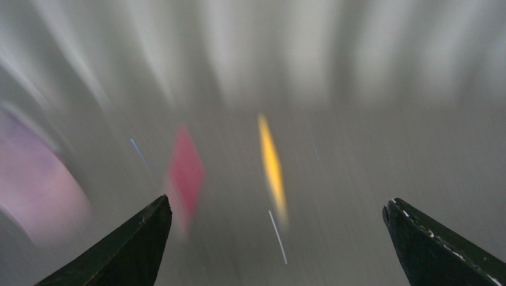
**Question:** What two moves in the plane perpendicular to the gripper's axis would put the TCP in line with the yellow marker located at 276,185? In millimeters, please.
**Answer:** right: 24 mm; down: 183 mm

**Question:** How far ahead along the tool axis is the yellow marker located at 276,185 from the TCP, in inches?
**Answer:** 9.7 in

